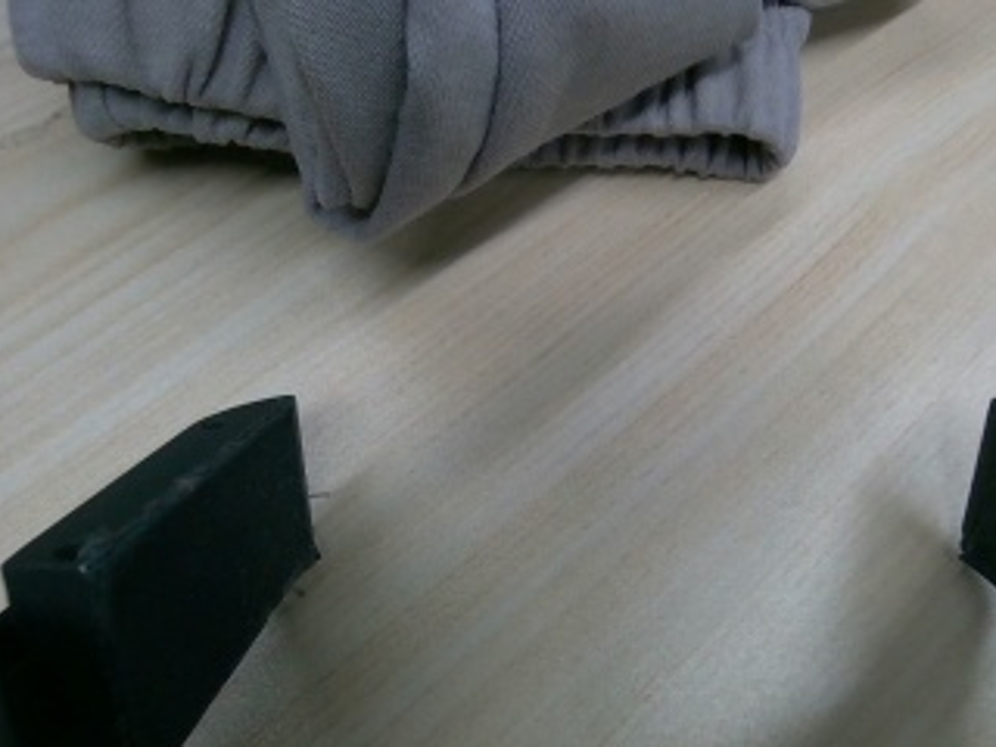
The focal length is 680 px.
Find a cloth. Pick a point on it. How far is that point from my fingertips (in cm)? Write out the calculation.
Where the fingertips would meet: pixel (605, 344), depth ≈ 10.8 cm
Cloth: pixel (415, 94), depth ≈ 7.3 cm
Ahead = object depth − fingertip depth = 7.3 − 10.8 = -3.5 cm
Right of the fingertips ≈ -2.2 cm
Down from the fingertips ≈ -2.6 cm
Total distance = √(ahead² + right² + down²) = √((-3.5)² + (-2.2)² + (-2.6)²) = 4.9 cm
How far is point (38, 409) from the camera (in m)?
0.106
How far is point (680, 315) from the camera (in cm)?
11.5
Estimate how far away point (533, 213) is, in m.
0.124
